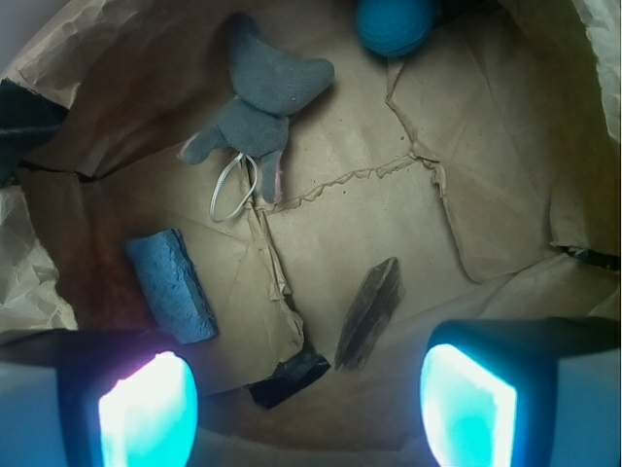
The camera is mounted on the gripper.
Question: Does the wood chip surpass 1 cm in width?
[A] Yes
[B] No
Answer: A

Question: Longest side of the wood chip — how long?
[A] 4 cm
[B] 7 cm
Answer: B

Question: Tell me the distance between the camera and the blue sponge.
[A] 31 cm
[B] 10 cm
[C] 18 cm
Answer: C

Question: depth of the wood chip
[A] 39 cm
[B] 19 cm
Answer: B

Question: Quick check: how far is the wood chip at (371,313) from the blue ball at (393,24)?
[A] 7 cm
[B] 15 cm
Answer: B

